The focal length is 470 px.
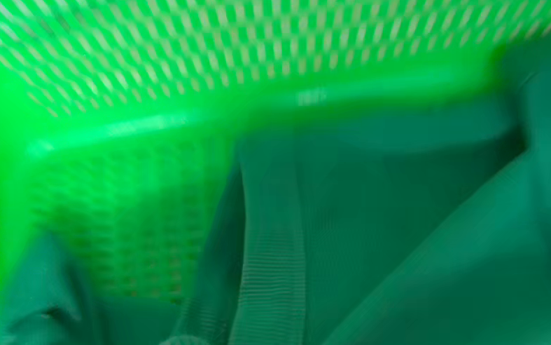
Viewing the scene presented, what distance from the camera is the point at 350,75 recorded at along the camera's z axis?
0.788 ft

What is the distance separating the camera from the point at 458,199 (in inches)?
8.62

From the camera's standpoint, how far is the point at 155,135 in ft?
0.793

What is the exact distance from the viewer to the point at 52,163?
0.238 metres

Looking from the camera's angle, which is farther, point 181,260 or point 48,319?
point 181,260

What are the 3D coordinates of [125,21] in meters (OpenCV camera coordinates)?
(-0.061, -0.055, 0.193)

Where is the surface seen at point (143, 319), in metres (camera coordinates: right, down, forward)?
(-0.062, 0.064, 0.208)

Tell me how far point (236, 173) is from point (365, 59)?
0.247 ft

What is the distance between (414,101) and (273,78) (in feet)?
0.222

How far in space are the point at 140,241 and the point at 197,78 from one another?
78 mm

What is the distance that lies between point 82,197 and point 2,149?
0.145 feet

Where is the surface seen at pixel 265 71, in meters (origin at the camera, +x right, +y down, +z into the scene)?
(-0.006, -0.041, 0.229)

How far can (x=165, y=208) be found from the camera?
23.4cm

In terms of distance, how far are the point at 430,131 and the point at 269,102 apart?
0.076m

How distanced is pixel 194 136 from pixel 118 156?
0.041 metres

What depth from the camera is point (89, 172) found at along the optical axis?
0.781 feet

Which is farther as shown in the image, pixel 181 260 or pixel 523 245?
pixel 181 260

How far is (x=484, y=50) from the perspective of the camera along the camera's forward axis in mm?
239

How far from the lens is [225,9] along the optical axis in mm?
198

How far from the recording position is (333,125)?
23.7 cm
